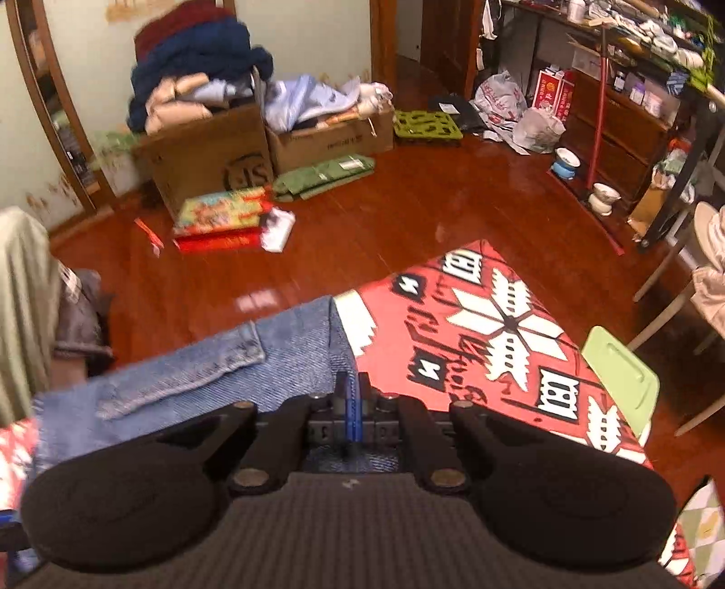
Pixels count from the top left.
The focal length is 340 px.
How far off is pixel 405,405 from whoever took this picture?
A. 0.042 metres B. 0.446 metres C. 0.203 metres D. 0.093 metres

D

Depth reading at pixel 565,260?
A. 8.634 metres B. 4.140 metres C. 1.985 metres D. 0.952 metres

D

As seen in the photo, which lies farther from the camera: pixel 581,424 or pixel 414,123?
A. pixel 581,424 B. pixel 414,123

B

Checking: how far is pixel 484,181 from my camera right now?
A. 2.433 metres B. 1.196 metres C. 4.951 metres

B

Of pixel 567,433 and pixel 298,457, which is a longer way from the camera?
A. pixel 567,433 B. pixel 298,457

A

